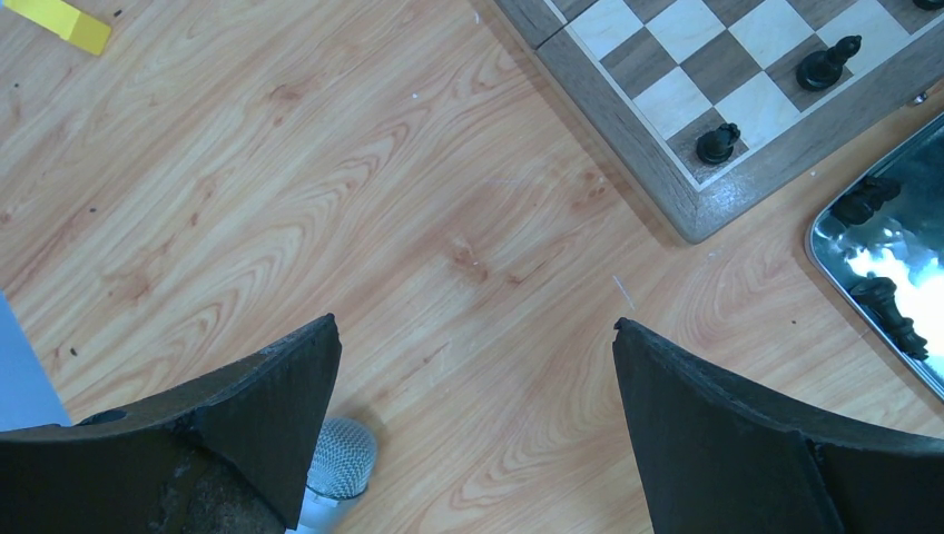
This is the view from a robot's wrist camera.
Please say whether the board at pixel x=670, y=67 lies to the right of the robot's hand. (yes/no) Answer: Yes.
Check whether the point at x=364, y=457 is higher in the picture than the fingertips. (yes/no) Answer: No.
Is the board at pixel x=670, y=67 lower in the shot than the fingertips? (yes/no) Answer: No.
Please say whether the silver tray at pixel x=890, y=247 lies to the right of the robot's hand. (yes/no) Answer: Yes.
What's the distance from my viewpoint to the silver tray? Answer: 0.253 meters.
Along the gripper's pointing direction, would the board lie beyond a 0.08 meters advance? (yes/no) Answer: Yes.
